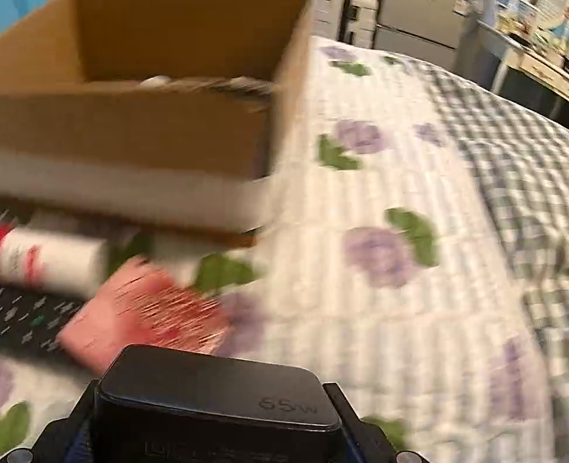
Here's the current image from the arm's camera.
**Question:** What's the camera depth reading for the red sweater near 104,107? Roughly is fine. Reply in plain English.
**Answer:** I can't answer that: there isn't a red sweater in the photo.

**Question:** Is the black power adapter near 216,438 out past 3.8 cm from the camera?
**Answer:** yes

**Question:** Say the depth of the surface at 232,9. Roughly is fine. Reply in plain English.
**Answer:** The scene depth at the surface at 232,9 is 26 cm.

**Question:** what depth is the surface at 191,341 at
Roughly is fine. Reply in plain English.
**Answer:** The distance between the lens and the surface at 191,341 is 16 cm.

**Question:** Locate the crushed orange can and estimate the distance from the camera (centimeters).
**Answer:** I don't see any crushed orange can in this image.

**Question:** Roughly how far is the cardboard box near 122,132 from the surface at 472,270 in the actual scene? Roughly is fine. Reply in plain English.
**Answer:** The straight-line distance between the cardboard box near 122,132 and the surface at 472,270 is 21 cm.

